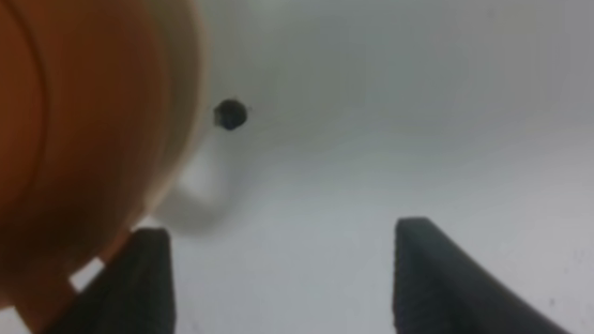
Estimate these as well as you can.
**please estimate depth for the teapot located at (5, 95)
[inches]**
4.3 inches

**Aligning with the teapot located at (5, 95). Lateral correction? Vertical correction in inches?**
left by 1.7 inches, then up by 1.2 inches

